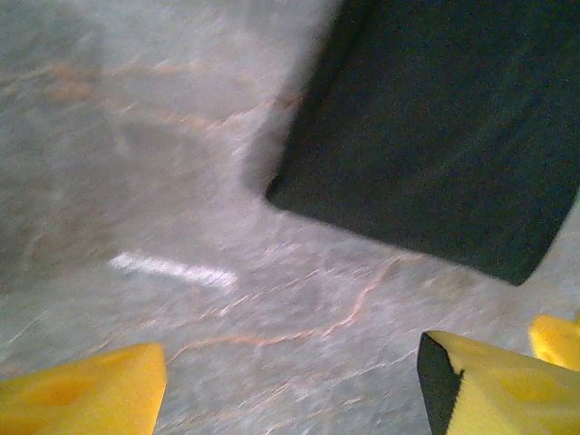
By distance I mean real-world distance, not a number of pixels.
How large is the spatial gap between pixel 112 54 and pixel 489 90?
0.171 meters

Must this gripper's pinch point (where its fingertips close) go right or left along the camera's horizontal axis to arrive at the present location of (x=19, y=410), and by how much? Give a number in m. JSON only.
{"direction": "left", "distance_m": 0.047}

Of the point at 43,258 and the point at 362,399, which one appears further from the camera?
the point at 362,399

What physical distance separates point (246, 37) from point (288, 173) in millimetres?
49

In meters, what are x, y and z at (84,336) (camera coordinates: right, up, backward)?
(-0.068, -0.040, -0.120)

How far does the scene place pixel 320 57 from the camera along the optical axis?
12.9 cm

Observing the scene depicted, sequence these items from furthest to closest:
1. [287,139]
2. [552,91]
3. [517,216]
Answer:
[517,216] > [552,91] > [287,139]

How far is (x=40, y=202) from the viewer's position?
0.099m

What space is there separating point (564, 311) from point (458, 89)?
0.403m

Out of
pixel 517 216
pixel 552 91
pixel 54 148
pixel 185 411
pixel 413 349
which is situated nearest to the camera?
pixel 54 148

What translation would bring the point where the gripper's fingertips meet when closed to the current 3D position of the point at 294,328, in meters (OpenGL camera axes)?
(0.003, -0.020, -0.082)

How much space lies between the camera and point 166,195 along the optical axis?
11.8 centimetres

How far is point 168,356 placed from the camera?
142mm

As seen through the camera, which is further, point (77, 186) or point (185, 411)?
point (185, 411)

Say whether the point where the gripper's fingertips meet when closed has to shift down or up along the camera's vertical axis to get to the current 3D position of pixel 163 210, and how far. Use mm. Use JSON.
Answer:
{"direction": "up", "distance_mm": 37}

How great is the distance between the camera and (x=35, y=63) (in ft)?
0.289

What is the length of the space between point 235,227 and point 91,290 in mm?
53

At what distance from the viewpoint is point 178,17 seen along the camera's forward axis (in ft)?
0.330

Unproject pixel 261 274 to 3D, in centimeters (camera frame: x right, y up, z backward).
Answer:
(-1.0, -2.4, -15.2)

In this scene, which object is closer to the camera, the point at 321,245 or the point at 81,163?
the point at 81,163

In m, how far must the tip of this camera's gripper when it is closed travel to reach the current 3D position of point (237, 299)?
0.060

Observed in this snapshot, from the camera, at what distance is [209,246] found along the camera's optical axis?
0.133 meters

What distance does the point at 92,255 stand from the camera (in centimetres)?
11.2

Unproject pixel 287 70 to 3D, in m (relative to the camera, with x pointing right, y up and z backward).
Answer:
(0.001, 0.052, -0.124)

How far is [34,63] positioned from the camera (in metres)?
0.088

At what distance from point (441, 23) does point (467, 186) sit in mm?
89

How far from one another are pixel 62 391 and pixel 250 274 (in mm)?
84
